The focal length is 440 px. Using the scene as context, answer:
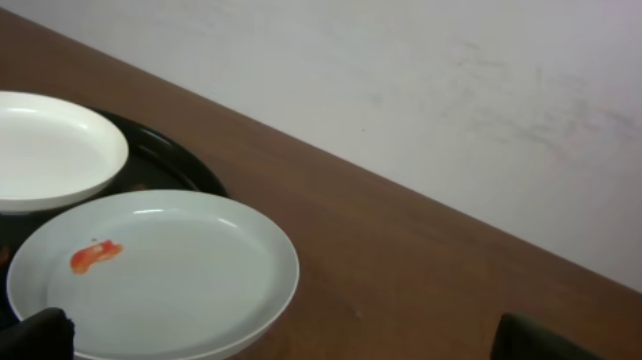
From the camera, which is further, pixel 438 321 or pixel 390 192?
pixel 390 192

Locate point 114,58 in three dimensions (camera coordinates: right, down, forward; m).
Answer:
(-0.339, -0.199, 0.686)

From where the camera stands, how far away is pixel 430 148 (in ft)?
2.02

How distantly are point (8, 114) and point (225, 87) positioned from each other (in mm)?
304

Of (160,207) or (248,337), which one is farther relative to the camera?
(160,207)

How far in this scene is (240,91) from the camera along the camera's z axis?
0.66 metres

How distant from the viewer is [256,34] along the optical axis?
24.41 inches

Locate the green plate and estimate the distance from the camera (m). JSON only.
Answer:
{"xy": [164, 274], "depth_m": 0.325}

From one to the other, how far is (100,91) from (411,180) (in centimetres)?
44.9

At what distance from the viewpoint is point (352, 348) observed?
1.132ft

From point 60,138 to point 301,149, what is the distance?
31.3cm

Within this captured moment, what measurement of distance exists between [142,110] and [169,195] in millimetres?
237

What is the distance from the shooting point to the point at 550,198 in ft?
1.96

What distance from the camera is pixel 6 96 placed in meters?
0.43

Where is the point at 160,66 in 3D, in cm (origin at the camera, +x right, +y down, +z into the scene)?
(-25.8, -18.1, 67.9)

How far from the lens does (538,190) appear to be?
0.60 m

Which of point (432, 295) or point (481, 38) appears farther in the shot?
point (481, 38)

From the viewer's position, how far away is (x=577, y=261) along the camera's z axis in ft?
2.03
